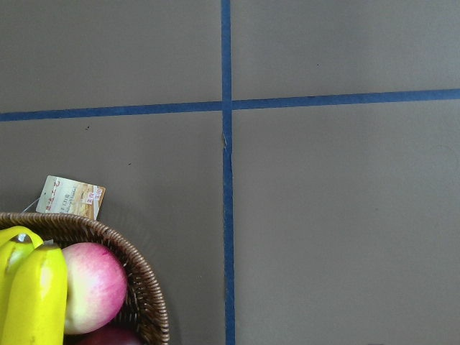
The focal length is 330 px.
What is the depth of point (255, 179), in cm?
35.2
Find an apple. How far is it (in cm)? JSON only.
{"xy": [96, 274], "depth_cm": 29.8}
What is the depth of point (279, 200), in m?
0.348
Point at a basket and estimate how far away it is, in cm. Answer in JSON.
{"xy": [142, 314], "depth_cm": 35.0}
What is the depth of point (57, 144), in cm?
38.3
